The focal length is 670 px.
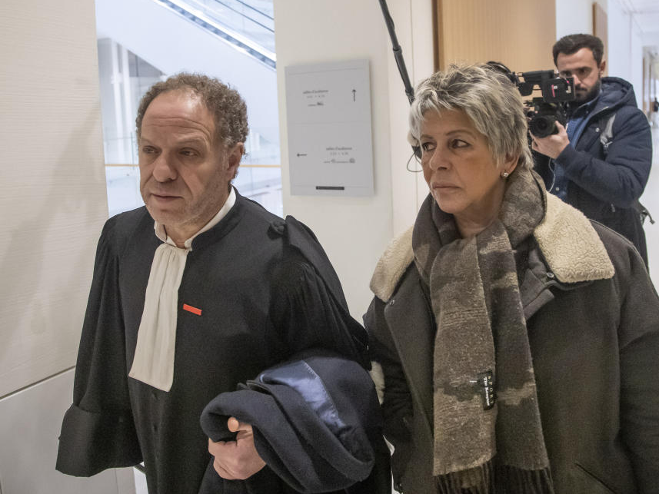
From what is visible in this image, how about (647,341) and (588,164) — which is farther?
(588,164)

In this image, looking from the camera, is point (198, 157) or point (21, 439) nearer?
point (198, 157)

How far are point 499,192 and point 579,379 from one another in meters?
0.41

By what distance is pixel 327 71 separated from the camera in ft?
10.8

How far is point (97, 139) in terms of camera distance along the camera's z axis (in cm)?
215

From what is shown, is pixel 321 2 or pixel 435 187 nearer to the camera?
pixel 435 187

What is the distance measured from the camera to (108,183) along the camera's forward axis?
25.7 feet

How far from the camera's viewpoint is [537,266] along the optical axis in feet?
4.30

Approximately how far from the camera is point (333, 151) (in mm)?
3351

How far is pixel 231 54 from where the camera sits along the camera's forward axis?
9.45m

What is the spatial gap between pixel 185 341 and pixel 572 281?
0.83 m

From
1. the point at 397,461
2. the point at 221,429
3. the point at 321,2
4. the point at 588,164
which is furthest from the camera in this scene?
the point at 321,2

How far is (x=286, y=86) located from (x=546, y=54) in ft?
11.0

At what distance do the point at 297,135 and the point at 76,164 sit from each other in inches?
60.7

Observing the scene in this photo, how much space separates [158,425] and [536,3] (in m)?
5.10

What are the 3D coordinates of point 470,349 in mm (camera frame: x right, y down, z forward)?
(275, 199, 1301)

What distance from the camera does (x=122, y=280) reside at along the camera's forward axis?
5.38 ft

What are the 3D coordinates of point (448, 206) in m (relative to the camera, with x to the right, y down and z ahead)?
(0.24, -0.08, 1.37)

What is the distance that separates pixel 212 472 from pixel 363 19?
2358mm

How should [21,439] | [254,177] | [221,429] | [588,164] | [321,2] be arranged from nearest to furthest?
[221,429] → [21,439] → [588,164] → [321,2] → [254,177]

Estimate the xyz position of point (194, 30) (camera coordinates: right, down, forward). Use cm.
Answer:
(-197, -317, 989)

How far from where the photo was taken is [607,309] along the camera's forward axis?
1.29 metres

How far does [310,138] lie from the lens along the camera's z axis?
341 cm
